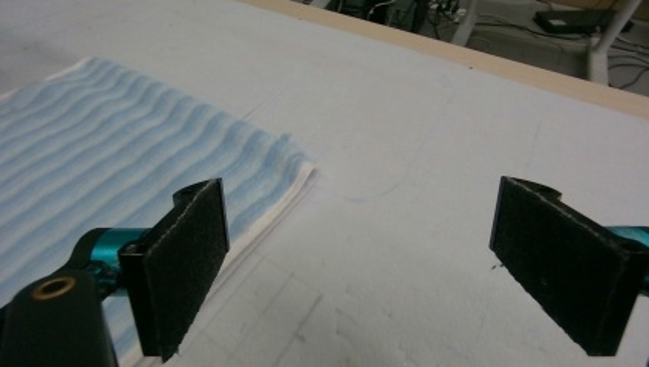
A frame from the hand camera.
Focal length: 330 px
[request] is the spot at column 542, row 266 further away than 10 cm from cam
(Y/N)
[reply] N.
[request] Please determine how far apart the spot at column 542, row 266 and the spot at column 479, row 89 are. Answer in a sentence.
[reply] Going straight from the spot at column 542, row 266 to the spot at column 479, row 89 covers 25.1 cm.
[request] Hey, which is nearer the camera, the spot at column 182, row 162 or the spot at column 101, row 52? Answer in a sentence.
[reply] Weighing the spot at column 182, row 162 against the spot at column 101, row 52 for camera distance, the nearer is the spot at column 182, row 162.
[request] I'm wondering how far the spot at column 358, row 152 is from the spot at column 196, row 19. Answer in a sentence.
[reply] Measured point to point, the spot at column 196, row 19 and the spot at column 358, row 152 are 28.4 cm apart.
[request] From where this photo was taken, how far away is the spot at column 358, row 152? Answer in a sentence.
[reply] From the lens, the spot at column 358, row 152 is about 24.2 cm away.
